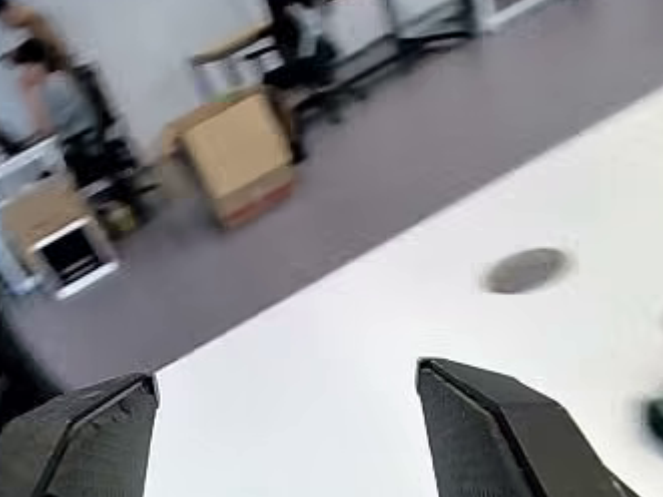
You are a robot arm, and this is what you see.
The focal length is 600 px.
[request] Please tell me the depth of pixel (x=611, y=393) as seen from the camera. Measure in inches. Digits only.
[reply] 12.0
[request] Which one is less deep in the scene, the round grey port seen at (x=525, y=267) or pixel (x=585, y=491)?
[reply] pixel (x=585, y=491)
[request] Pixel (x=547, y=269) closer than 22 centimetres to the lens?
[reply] No.
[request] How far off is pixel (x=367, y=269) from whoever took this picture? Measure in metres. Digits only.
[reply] 0.512
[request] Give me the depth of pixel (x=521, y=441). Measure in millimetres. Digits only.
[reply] 69
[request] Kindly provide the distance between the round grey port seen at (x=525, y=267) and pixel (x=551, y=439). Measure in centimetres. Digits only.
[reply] 38.7
